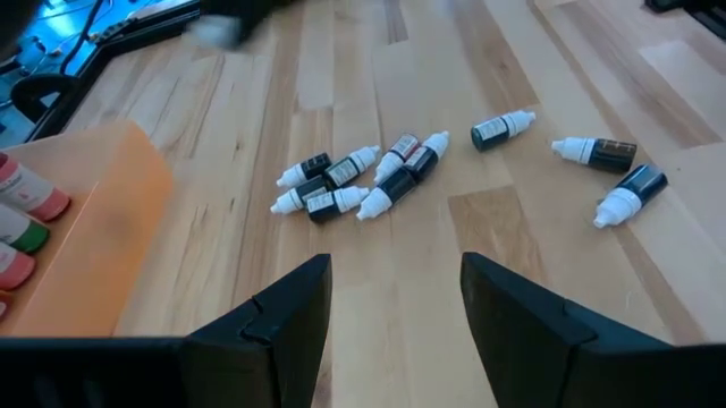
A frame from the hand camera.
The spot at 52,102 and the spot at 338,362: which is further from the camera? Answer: spot at 52,102
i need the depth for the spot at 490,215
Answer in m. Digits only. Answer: 0.248
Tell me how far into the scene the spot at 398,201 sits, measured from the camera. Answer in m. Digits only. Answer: 0.276
